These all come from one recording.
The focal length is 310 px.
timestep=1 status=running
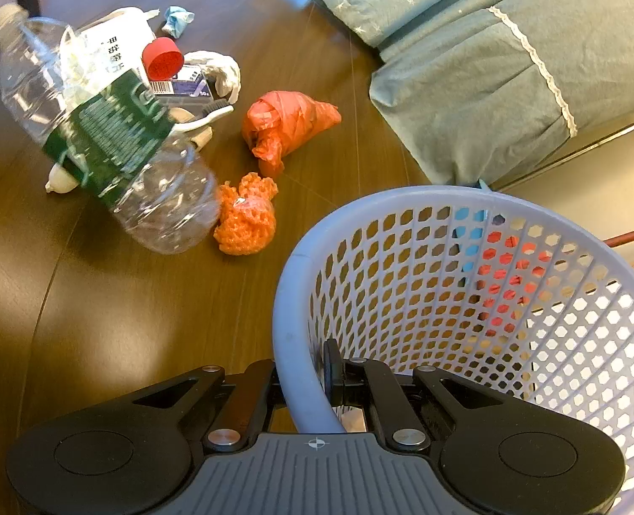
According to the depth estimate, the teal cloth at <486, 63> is fifty-three centimetres from the camera.
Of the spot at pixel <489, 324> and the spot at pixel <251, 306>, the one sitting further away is the spot at pixel <251, 306>.
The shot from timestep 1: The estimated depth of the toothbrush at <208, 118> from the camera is twenty-six centimetres.
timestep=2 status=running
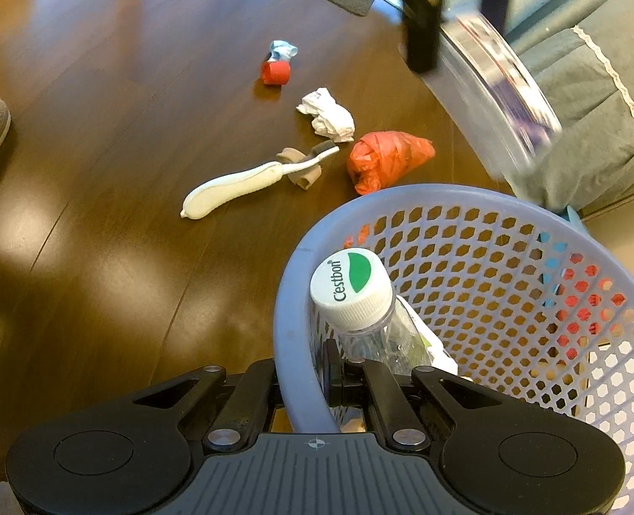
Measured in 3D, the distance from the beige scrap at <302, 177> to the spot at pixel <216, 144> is ten centimetres.
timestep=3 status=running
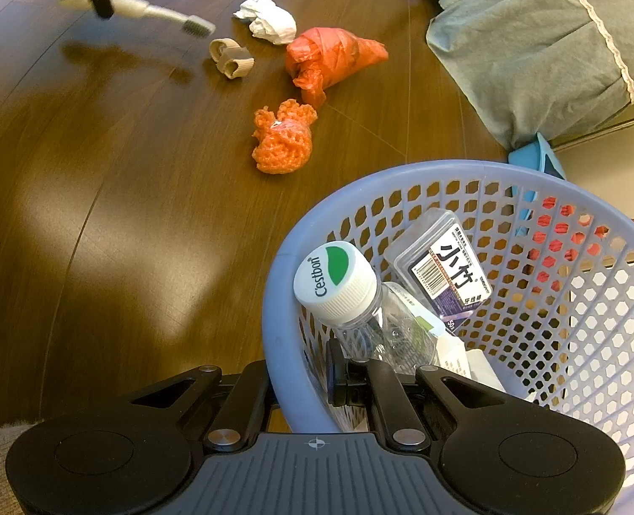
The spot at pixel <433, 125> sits forty-four centimetres from the camera.
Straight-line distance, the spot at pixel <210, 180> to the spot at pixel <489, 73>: sixty-two centimetres.
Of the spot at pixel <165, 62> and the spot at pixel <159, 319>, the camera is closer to the spot at pixel <159, 319>.
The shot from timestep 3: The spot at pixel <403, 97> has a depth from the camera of forty-two centimetres.
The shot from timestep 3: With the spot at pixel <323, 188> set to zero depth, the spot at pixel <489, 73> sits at twenty-one centimetres.
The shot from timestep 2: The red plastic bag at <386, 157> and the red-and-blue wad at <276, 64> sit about nineteen centimetres from each other.
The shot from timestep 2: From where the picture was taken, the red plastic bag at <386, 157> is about thirty-five centimetres away.
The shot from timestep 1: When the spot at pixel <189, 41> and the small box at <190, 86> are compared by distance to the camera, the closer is the small box at <190, 86>.
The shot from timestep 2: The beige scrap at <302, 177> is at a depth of thirty-four centimetres.
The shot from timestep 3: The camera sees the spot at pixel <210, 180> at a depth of twenty-four centimetres.
